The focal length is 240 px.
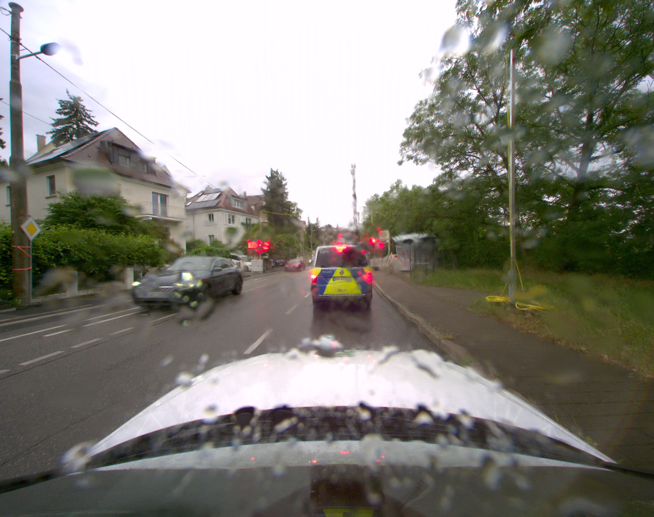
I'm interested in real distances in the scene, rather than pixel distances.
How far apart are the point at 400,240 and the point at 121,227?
18.1m

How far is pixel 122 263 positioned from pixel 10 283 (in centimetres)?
371

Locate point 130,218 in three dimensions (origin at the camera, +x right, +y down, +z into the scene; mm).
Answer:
(-12282, -2335, 14920)

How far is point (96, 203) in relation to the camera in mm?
13613

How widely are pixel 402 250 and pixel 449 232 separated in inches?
155

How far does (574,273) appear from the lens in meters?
11.3

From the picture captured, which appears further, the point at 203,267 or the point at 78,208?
the point at 78,208

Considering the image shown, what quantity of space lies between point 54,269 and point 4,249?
1.70 metres

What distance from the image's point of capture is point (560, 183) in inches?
520

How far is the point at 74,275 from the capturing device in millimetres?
9413

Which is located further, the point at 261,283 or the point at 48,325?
the point at 261,283

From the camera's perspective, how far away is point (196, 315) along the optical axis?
267 inches

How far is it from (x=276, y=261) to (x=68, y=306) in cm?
2871

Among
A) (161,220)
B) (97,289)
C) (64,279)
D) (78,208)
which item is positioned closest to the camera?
(64,279)

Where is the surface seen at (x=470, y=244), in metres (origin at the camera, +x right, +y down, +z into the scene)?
(9.72, -0.86, 17.10)

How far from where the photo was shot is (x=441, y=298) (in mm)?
8110

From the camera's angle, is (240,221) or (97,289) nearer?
(97,289)

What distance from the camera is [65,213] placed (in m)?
13.2

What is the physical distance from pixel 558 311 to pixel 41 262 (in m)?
14.7

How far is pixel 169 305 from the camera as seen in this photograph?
7.52 meters

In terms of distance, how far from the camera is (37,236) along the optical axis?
8.15m

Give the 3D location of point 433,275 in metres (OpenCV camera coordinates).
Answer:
(5.24, 0.95, 12.55)

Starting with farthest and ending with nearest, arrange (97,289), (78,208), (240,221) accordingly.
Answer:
(240,221) > (78,208) > (97,289)
